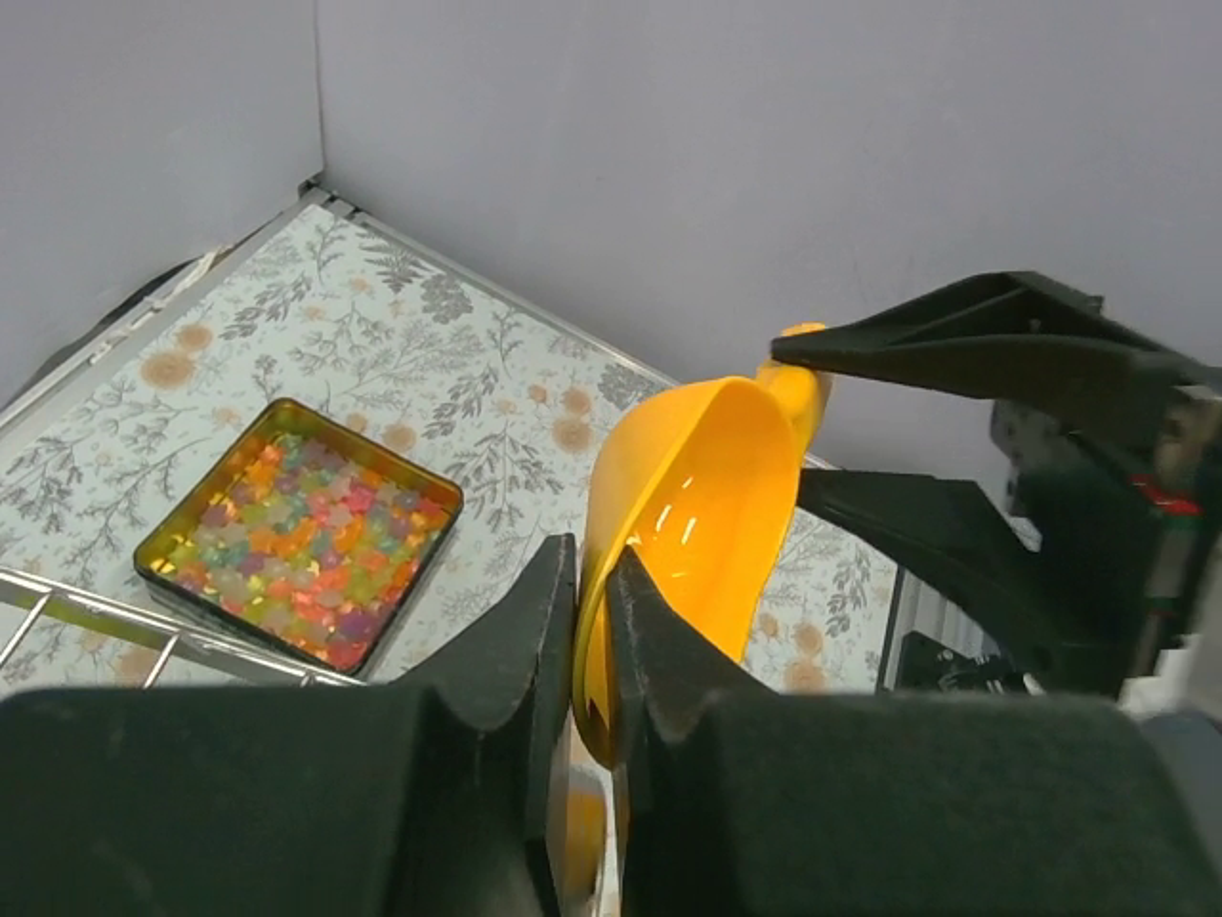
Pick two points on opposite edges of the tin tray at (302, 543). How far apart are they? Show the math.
Real size ≈ 17.4 cm
Edge pixels: (197, 485), (409, 594)
Size in pixels = √((409 − 197)² + (594 − 485)²) = 238 px
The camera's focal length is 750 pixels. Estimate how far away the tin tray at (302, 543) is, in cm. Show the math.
Distance from the camera = focal length × real size ÷ size in pixels = 750 × 17.4 ÷ 238 = 54.8 cm
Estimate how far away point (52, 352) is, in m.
0.623
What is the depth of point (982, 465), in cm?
76.8
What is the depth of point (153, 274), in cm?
68.2
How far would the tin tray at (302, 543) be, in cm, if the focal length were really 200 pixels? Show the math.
Distance from the camera = focal length × real size ÷ size in pixels = 200 × 17.4 ÷ 238 = 14.6 cm
